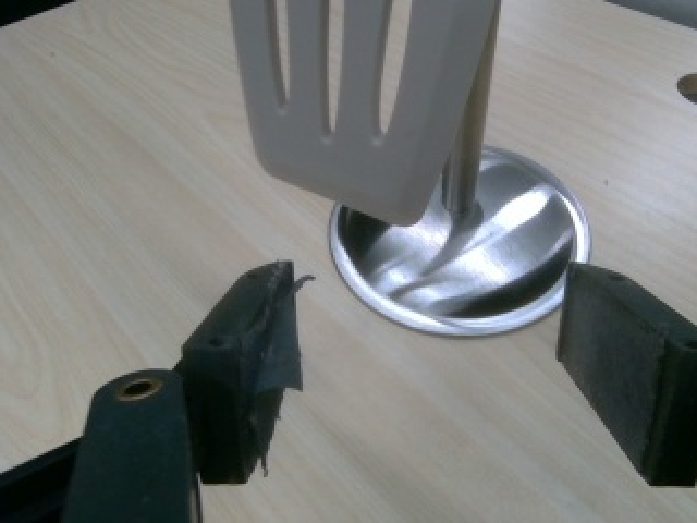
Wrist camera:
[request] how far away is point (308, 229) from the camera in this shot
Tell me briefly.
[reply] Roughly 28.1cm.
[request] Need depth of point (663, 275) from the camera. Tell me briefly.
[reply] Close to 23.4cm.
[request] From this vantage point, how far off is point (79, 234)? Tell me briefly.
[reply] Around 30.1cm.
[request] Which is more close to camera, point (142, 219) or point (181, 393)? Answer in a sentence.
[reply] The closer one is point (181, 393).
